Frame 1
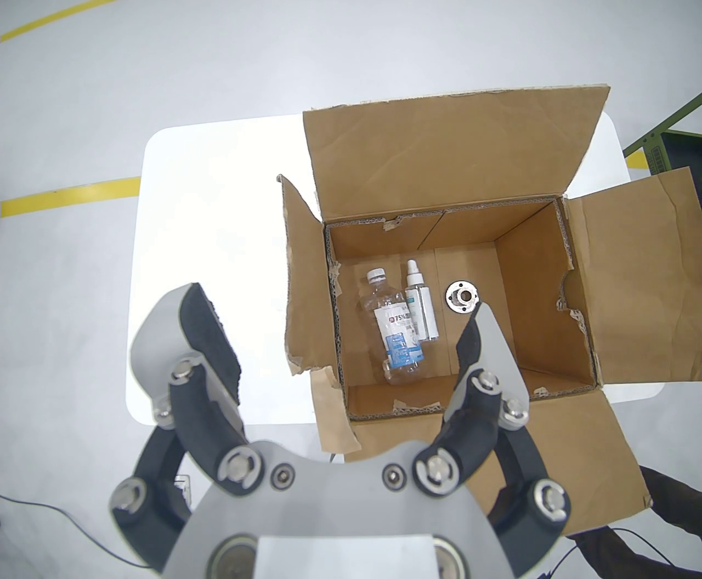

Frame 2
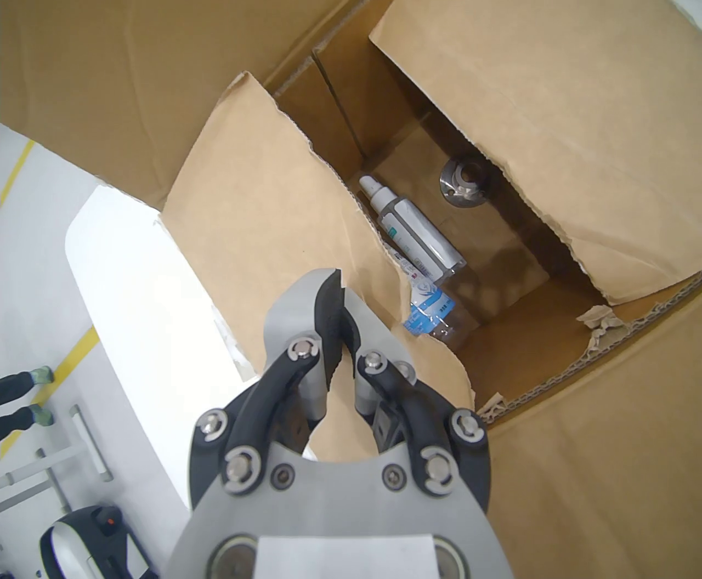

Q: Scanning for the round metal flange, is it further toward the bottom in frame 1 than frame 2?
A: yes
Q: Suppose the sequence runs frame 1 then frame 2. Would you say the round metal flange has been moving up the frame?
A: yes
